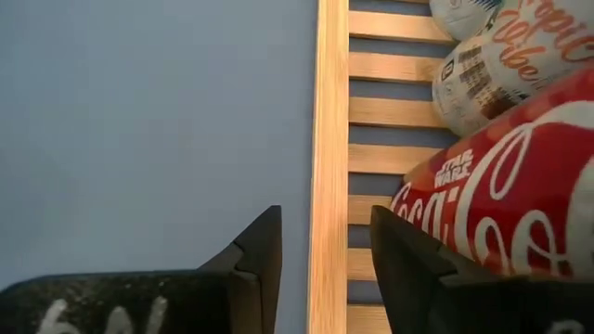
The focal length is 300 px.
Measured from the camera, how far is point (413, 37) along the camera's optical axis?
169 millimetres

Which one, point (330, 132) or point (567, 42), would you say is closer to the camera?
point (567, 42)

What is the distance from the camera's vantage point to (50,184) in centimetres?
14.9

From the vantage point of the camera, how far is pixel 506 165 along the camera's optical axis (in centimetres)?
7.4

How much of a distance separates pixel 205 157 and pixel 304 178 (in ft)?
0.172

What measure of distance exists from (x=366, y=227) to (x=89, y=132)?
0.492ft

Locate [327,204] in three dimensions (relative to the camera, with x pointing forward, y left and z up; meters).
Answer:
(0.139, -0.013, -0.016)

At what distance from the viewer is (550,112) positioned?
0.067 metres

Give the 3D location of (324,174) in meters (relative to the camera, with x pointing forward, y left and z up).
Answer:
(0.142, -0.012, -0.003)

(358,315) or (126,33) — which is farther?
(126,33)

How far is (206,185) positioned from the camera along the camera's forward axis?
153 mm

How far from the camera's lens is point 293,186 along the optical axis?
15.6cm

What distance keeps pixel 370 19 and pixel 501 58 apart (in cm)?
7.8

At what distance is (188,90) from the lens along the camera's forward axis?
163 millimetres

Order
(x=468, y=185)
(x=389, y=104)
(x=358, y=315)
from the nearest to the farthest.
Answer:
1. (x=468, y=185)
2. (x=358, y=315)
3. (x=389, y=104)

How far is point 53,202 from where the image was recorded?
0.147m

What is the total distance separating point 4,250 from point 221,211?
10.2 centimetres

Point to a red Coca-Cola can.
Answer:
(506, 186)
